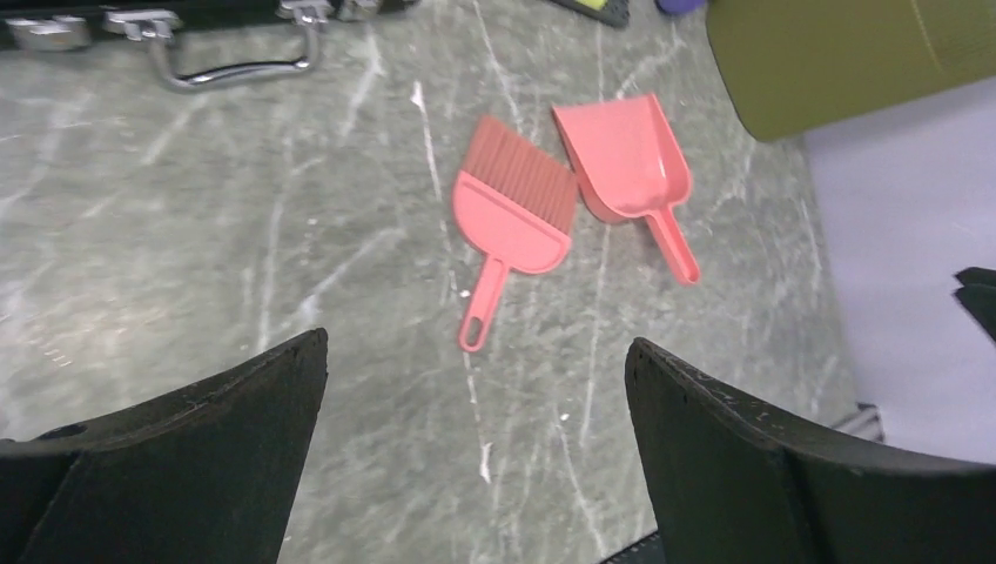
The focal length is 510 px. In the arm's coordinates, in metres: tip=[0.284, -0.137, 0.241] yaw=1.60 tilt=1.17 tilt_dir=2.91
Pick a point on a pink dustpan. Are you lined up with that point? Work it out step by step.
Pink dustpan: pixel (624, 152)
Going straight down, the gripper lands at: (310, 367)
Gap right in the picture ≈ 0.286 m
Gap up in the picture ≈ 0.228 m
Picture right, in the arm's axes = (cos(yaw), sin(yaw)) = (cos(1.60), sin(1.60)) = (-0.029, 1.000)
Picture up, in the arm's axes = (-sin(yaw), cos(yaw)) = (-1.000, -0.029)
Move = gap right × picture right + gap up × picture up = 0.286 × (-0.029, 1.000) + 0.228 × (-1.000, -0.029) = (-0.236, 0.279) m
New position = tip + move = (0.284, -0.137) + (-0.236, 0.279) = (0.048, 0.142) m
Distance to move = √((-0.236)² + 0.279²) = 0.365 m
Lined up (within 0.02 m)? 0.365 ≥ 0.02, so no
